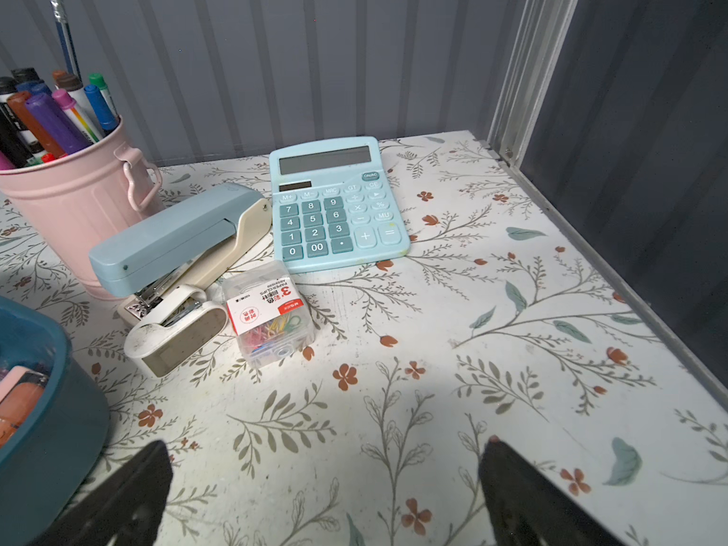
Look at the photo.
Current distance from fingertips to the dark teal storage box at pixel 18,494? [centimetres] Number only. 15.3
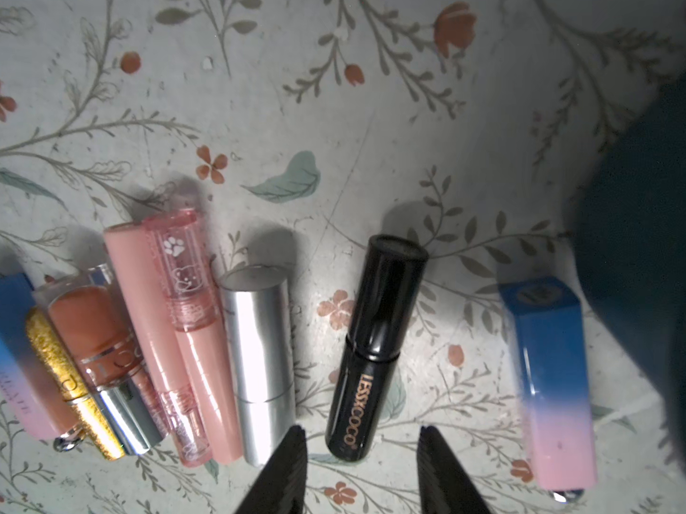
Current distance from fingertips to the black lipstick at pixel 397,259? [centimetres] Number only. 5.3
